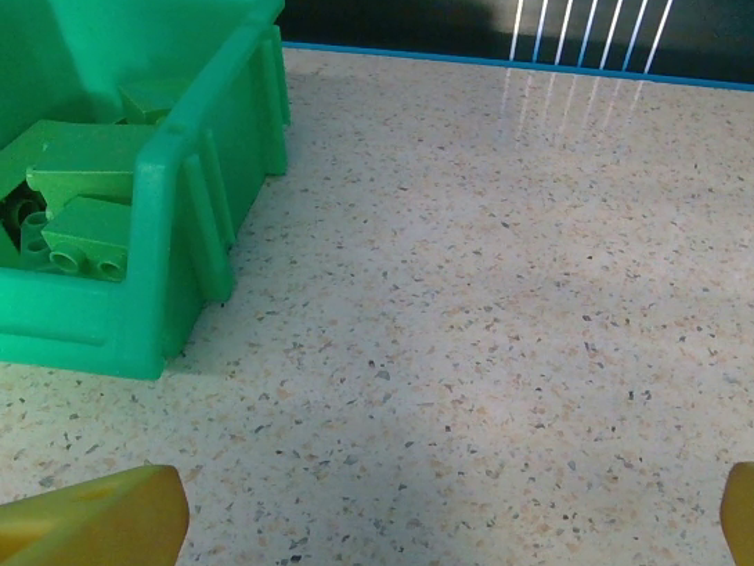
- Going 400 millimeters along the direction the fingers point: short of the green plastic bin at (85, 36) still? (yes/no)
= no
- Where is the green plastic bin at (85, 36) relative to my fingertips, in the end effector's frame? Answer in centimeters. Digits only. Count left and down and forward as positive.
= [+18, -7, +22]
